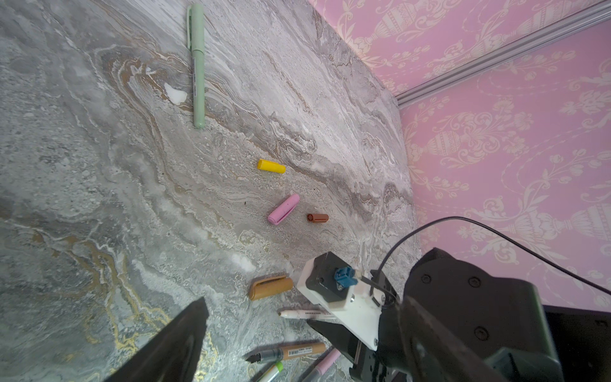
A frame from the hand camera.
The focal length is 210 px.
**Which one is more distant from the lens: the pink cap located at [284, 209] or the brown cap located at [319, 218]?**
the brown cap

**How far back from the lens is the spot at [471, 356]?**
6.3 centimetres

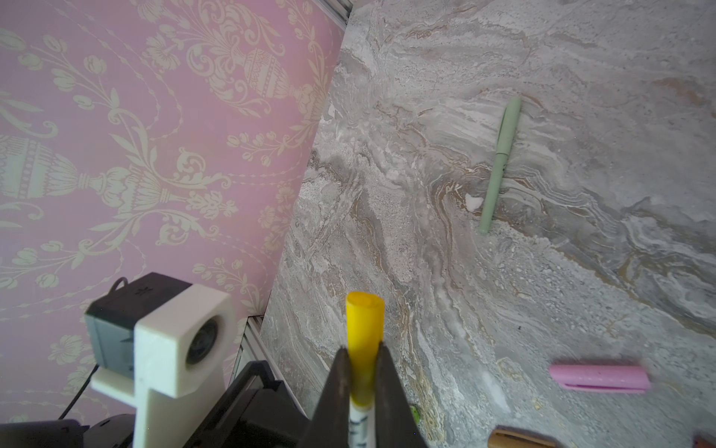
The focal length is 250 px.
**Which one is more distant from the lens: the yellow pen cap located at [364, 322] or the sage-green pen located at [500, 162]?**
the sage-green pen

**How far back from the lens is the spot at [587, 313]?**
20.7 centimetres

